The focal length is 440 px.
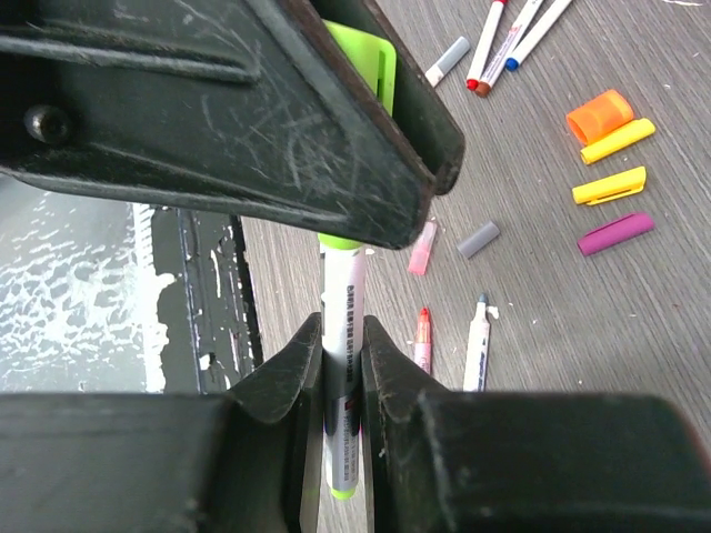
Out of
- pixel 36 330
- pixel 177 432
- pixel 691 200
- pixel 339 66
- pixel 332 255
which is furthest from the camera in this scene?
pixel 36 330

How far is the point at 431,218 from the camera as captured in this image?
1.089ft

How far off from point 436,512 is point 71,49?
0.081 metres

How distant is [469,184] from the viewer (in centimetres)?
32.5

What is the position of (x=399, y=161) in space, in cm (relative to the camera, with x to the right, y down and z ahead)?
(0.8, -1.7, 6.6)

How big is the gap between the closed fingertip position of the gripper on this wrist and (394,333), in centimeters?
18.2

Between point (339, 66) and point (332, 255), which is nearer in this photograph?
point (339, 66)

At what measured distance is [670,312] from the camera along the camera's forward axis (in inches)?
10.00

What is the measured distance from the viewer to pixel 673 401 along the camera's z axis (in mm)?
245

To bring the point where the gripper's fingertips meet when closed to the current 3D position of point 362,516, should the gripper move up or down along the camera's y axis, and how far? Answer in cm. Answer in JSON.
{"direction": "down", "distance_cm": 15.5}

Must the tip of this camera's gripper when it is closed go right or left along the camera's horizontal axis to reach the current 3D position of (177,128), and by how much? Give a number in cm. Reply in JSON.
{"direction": "left", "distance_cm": 2.8}

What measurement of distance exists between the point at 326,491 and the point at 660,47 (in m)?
0.387

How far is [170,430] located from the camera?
0.106ft

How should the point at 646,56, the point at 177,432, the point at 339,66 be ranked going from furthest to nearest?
the point at 646,56 > the point at 339,66 > the point at 177,432

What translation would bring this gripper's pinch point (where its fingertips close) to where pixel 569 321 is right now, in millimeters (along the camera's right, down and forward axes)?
(142, 14, 127)

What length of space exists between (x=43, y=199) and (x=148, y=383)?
33.3 cm

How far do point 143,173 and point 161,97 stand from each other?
0.047 ft

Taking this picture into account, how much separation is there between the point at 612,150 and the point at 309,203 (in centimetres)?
28.0

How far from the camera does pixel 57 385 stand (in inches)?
18.85

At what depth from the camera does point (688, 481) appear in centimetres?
3.0

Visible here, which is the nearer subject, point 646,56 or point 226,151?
point 226,151

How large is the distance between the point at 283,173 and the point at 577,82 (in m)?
0.313

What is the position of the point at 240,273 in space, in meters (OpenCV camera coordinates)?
(-0.101, 0.002, 0.405)

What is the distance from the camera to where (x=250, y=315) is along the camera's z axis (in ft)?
1.278

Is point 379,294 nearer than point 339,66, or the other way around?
point 339,66

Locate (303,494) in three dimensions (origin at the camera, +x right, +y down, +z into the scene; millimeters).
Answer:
(-7, 35, 68)

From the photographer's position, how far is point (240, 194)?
3.05 inches
